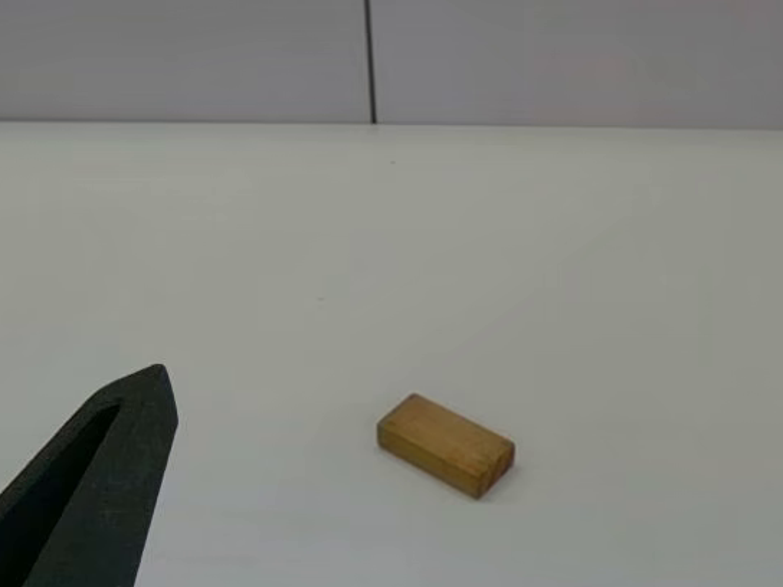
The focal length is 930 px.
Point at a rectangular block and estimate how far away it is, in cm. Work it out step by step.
Position in the image: (432, 436)
Edge pixels: (387, 416), (503, 474)
Size in the image = sqrt((503 - 387)^2 + (474 - 416)^2) = 130 px
Actual size: about 5.9 cm
Distance = focal length * actual size / size in the image = 930 * 5.9 / 130 = 42.2 cm
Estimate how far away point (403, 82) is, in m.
0.63
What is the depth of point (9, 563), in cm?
9.0
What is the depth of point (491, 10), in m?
0.59
